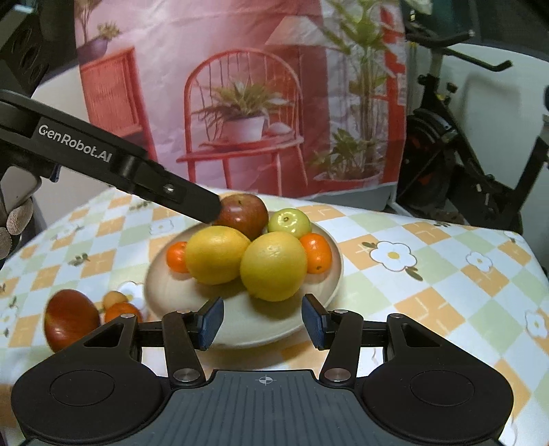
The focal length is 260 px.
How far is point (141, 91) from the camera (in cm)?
66.2
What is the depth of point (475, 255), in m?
0.242
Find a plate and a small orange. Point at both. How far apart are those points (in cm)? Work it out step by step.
Plate: pixel (338, 271), depth: about 22.4 cm
Small orange: pixel (177, 256), depth: about 26.4 cm
Offset in the image plane: about 16.0 cm
Depth offset = 26.4 - 22.4 = 4.0 cm
Total distance = sqrt(offset in the image plane^2 + depth offset^2) = sqrt(16.0^2 + 4.0^2) = 16.5 cm
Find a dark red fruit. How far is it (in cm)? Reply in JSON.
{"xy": [70, 323], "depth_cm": 16.6}
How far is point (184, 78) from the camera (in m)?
0.681
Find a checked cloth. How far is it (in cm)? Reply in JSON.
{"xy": [429, 274], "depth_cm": 23.2}
